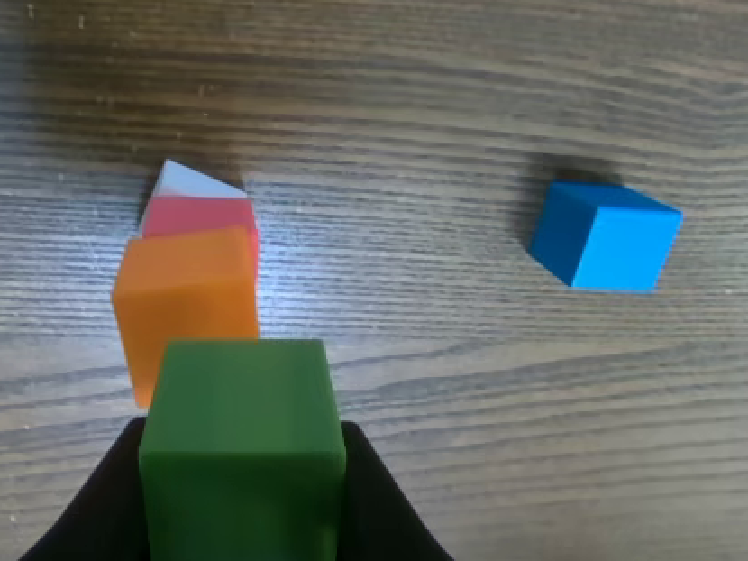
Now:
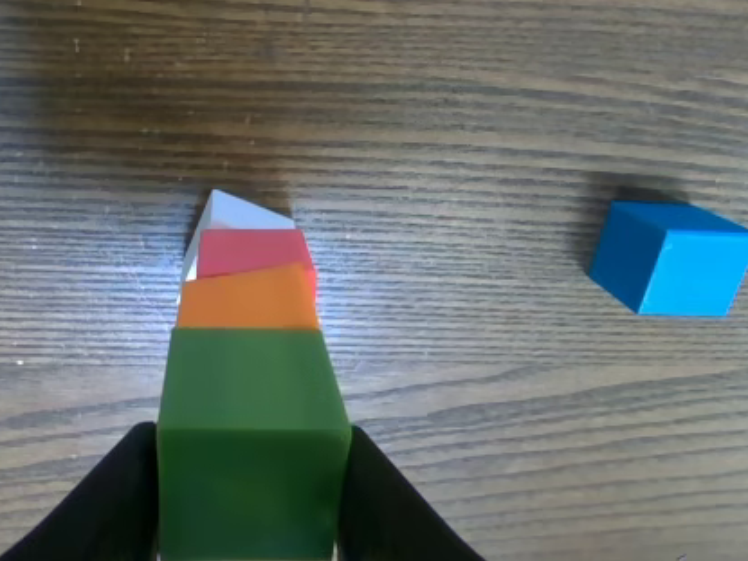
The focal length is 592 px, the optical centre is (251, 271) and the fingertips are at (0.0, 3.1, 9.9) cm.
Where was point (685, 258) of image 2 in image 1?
[615, 235]
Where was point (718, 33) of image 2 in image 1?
[648, 22]
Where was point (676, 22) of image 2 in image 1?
[610, 10]
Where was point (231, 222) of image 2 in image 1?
[183, 192]
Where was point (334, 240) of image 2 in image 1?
[285, 214]
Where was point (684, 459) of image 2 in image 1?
[617, 432]
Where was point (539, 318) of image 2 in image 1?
[483, 294]
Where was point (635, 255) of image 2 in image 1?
[570, 232]
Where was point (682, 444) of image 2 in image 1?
[616, 418]
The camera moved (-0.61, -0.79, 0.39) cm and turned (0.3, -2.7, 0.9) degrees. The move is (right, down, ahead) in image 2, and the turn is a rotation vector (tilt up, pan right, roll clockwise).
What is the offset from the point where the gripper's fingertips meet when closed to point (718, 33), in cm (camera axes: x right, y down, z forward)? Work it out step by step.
In image 1: (648, 22)
Lens distortion: small
With the camera's turn undone = (648, 22) rotated by (-0.3, 2.7, -0.9) degrees = (685, 11)
Parallax in x = 685 - 718 = -33 px
Pixels from centre = 685 - 251 = 434 px
Depth = (focal length · move right - pixels from centre · move ahead) / parallax = (592 · (-0.61) - 434 · 0.39) / (-33) = (-361.12 - 169.26) / (-33) = -530.38 / (-33) = 16.1 cm
Right of the camera ≈ 12.8 cm
Down from the camera ≈ -6.6 cm
From the fingertips = (right, down, depth) - fingertips = (12.8, -6.6, 16.1) - (0.0, 3.1, 9.9) = (12.8, -9.7, 6.2) cm
Is that point where the fingertips would close? no
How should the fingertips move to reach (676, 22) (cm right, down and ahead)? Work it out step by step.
In image 1: (610, 10)
Lens distortion: small
With the camera's turn undone = (610, 10) rotated by (-0.3, 2.7, -0.9) degrees = (644, 0)
Parallax in x = 644 - 676 = -32 px
Pixels from centre = 644 - 251 = 393 px
Depth = (focal length · move right - pixels from centre · move ahead) / parallax = (592 · (-0.61) - 393 · 0.39) / (-32) = (-361.12 - 153.27) / (-32) = -514.39 / (-32) = 16.1 cm
Right of the camera ≈ 11.7 cm
Down from the camera ≈ -6.9 cm
From the fingertips = (right, down, depth) - fingertips = (11.7, -6.9, 16.1) - (0.0, 3.1, 9.9) = (11.7, -10.0, 6.2) cm
Is that point where the fingertips would close? no
